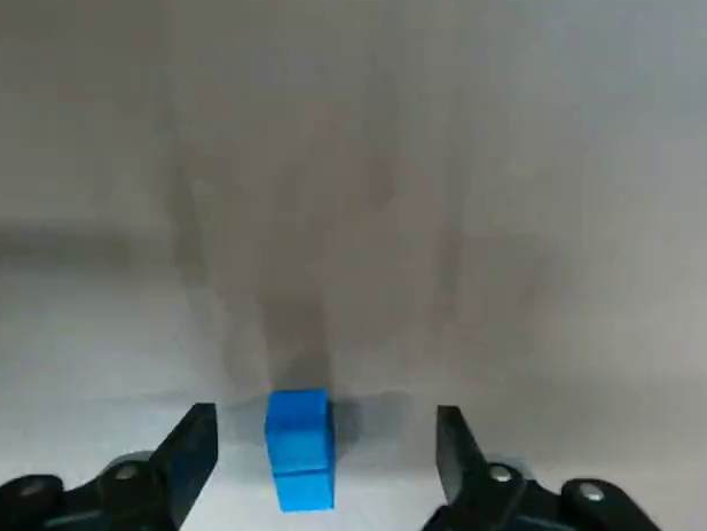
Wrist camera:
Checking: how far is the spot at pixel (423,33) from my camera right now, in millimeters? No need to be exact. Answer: Approximately 114 millimetres
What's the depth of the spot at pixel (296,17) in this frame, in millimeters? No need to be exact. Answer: Approximately 111 millimetres
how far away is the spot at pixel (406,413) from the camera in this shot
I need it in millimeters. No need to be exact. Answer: Approximately 160 millimetres
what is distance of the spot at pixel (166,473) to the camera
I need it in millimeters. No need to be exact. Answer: Approximately 107 millimetres
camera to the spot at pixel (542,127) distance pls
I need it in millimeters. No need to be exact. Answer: Approximately 123 millimetres
